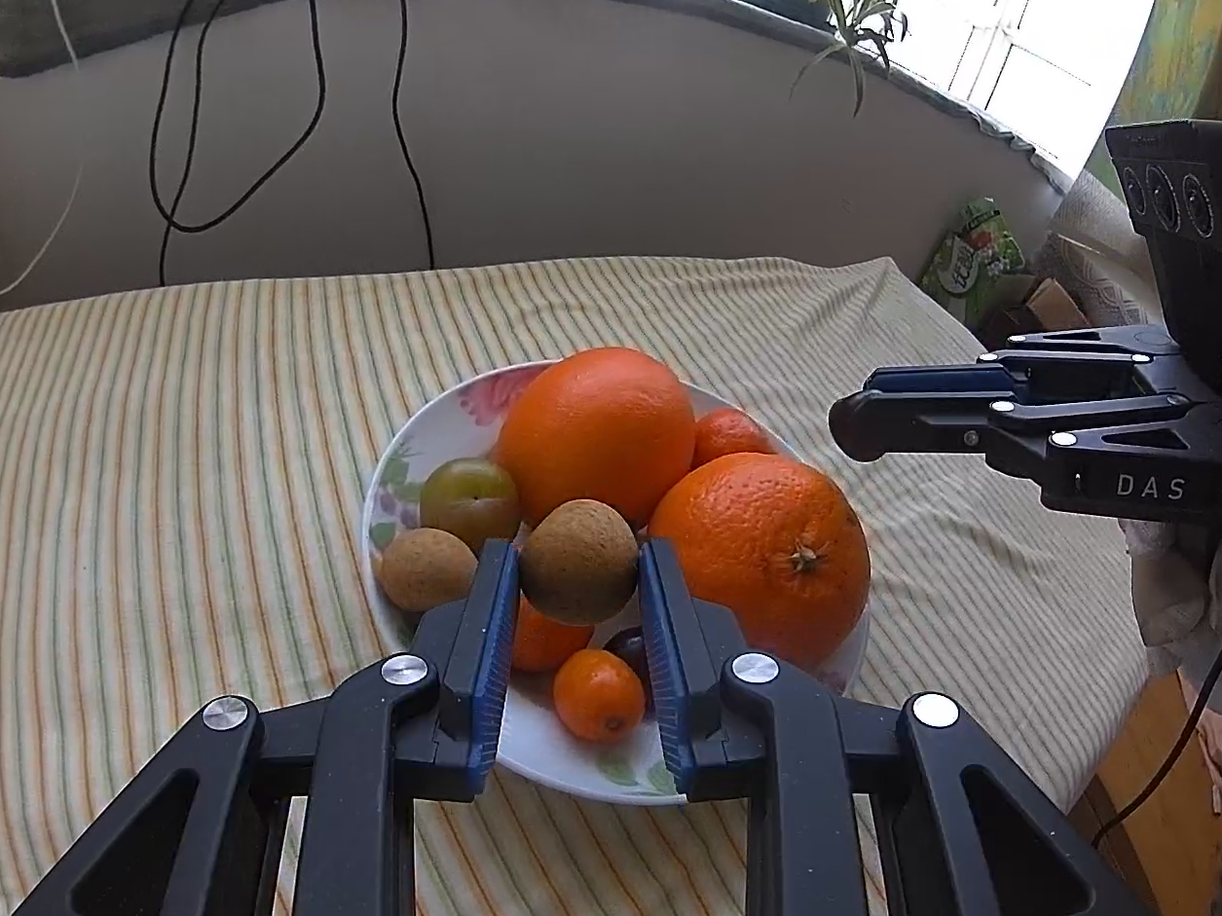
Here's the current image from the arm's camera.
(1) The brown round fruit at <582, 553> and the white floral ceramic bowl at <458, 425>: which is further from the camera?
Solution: white floral ceramic bowl
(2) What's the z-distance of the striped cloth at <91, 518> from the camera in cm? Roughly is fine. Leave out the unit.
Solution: 17
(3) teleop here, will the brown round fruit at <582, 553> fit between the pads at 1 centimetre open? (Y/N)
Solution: N
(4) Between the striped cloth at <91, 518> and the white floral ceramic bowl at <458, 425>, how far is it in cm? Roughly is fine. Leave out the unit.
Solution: 16
